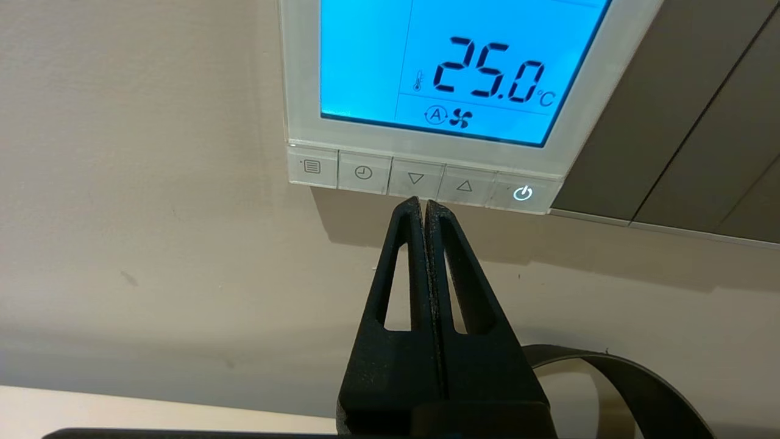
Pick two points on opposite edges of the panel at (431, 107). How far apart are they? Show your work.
Actual size ≈ 8.5 cm
Opposite edges: (286, 107), (604, 107)
Size in pixels = 604 - 286 = 318 px
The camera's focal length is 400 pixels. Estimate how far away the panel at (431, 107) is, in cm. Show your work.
Depth = focal length × actual size / size in pixels = 400 × 8.5 / 318 = 10.7 cm
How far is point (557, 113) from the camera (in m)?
0.106
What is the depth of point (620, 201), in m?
0.127
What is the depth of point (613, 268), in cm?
17.3
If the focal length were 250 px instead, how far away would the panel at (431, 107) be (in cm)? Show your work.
Depth = focal length × actual size / size in pixels = 250 × 8.5 / 318 = 6.7 cm
